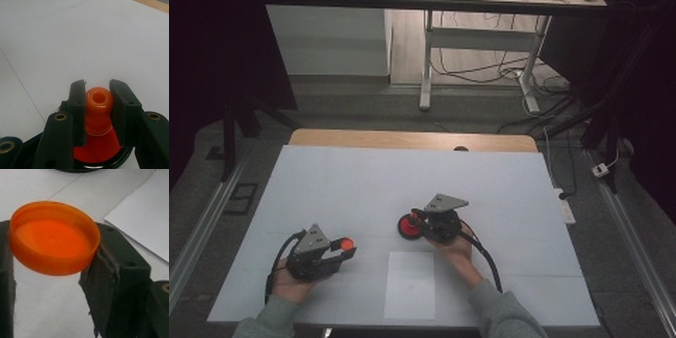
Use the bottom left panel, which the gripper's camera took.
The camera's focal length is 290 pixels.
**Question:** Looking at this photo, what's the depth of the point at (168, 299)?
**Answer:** about 7.9cm

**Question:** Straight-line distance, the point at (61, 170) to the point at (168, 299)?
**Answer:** about 16.6cm

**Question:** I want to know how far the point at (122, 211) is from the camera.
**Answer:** about 20.6cm

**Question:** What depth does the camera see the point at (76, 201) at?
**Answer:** about 20.6cm

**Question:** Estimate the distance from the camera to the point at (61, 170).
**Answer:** about 22.2cm

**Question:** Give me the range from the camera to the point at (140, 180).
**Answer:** about 23.2cm

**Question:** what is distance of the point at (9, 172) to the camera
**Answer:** about 21.3cm

